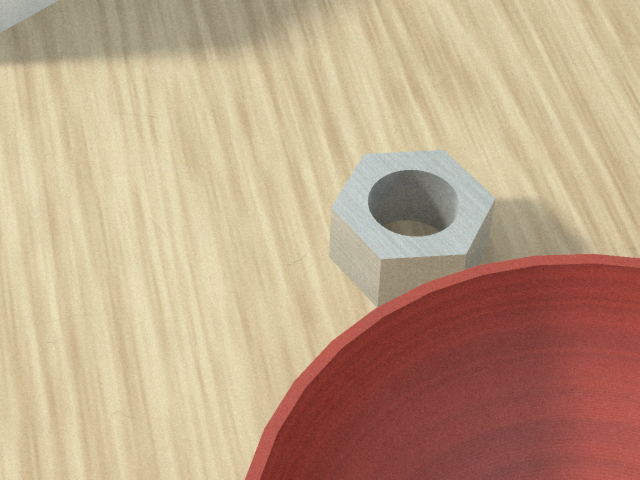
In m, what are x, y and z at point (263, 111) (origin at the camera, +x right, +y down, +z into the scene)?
(-0.017, -0.039, 0.447)

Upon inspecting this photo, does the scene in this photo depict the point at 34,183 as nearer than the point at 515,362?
No

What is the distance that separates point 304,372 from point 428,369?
0.126 ft

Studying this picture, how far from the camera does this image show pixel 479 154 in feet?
1.43

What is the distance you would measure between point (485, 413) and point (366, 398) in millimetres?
33

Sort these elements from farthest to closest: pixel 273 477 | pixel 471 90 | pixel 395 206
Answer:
pixel 471 90 → pixel 395 206 → pixel 273 477

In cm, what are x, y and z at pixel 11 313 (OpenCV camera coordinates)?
(-8.2, 2.0, 39.3)

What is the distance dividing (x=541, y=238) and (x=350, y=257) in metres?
0.06

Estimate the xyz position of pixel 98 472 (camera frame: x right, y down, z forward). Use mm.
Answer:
(-54, 57, 361)

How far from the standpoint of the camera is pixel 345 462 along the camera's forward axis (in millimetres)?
335

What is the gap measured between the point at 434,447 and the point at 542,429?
28 millimetres

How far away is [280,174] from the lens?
43.0 cm

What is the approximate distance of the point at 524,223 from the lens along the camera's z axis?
1.374 feet

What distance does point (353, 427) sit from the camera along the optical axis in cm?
33.7

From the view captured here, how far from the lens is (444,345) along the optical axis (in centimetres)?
34.8

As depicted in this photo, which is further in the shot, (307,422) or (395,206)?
(395,206)

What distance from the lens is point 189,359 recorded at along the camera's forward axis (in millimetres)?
384

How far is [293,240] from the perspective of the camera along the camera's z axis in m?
0.41

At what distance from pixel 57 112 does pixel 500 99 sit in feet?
0.44

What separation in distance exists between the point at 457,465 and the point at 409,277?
0.06m

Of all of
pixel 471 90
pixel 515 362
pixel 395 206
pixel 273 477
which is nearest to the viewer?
pixel 273 477

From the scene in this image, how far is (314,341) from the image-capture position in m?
0.39

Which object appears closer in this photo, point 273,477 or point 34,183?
point 273,477
